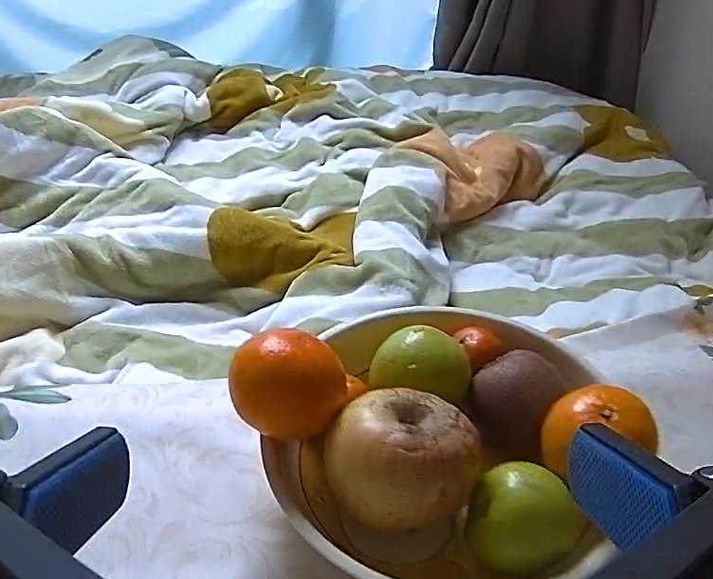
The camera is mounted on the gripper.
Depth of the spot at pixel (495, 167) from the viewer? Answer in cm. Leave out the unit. 95.8
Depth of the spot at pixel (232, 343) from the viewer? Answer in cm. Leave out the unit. 68.5
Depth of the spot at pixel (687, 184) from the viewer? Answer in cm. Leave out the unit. 96.1
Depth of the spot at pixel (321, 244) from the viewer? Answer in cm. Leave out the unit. 76.3
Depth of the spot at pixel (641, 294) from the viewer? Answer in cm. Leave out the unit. 71.8
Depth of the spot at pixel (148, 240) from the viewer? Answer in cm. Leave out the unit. 74.4
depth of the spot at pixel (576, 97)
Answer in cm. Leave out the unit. 128.0
